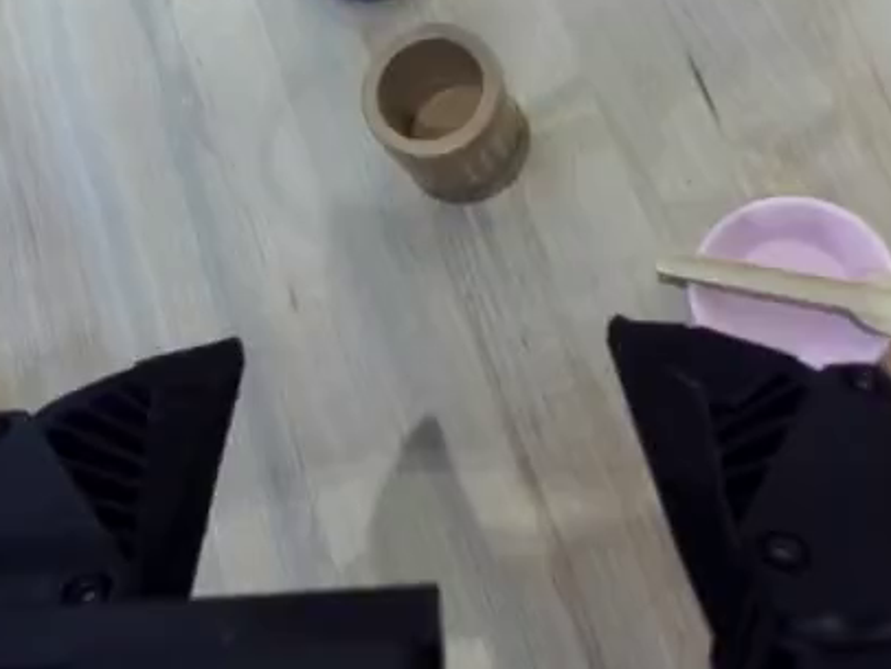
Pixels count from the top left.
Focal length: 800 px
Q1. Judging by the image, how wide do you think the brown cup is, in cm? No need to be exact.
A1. That'd be about 5 cm.

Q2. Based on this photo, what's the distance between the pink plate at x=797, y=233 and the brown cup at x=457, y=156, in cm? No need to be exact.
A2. It's about 14 cm.

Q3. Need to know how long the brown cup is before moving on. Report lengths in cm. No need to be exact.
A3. My estimate is 8 cm.

